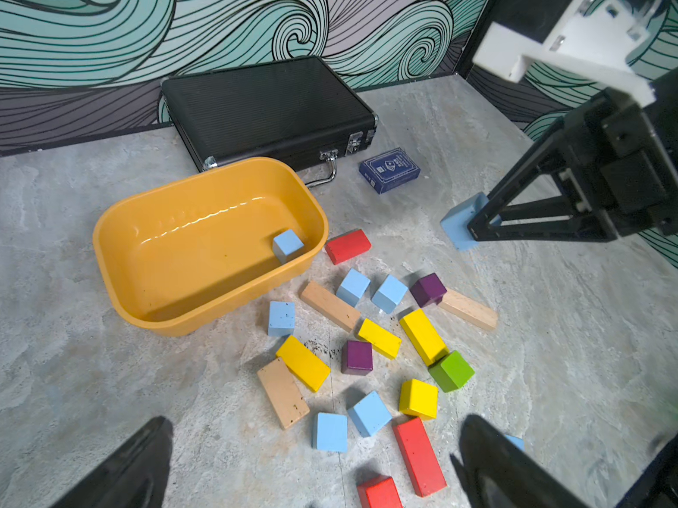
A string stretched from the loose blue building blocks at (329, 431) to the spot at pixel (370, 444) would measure 0.059 m.
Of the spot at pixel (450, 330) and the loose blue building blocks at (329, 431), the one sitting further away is the spot at pixel (450, 330).
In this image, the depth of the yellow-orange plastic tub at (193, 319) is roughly 0.279 m.
